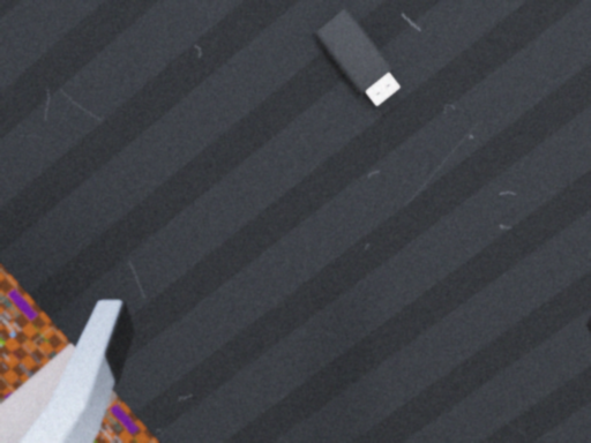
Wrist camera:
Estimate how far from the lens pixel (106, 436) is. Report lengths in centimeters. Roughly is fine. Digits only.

118

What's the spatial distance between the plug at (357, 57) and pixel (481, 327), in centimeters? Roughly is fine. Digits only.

16

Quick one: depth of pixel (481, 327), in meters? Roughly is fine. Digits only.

0.30

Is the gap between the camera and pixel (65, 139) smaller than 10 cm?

No.

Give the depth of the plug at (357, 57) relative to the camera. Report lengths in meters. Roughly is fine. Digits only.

0.27

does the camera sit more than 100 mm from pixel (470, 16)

Yes.

